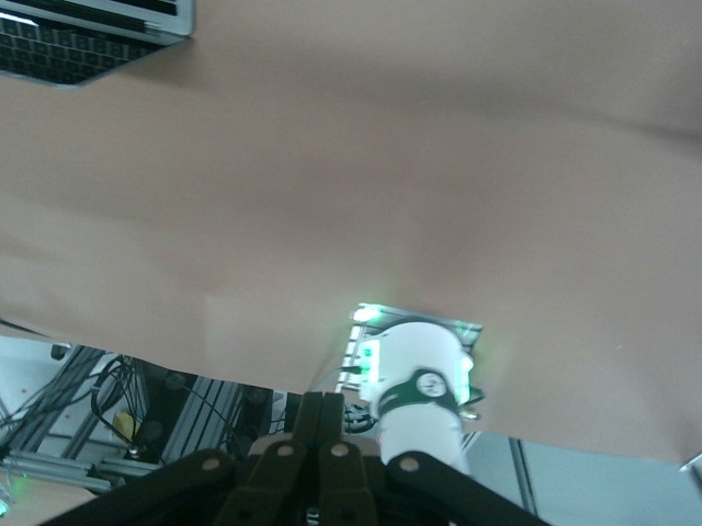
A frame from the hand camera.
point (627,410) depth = 0.762 metres
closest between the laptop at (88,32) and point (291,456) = point (291,456)
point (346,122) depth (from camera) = 0.487 metres
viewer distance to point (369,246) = 0.591 metres
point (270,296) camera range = 0.662 metres
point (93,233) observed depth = 0.615 metres
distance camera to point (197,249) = 0.617 metres
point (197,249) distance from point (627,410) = 0.792 metres
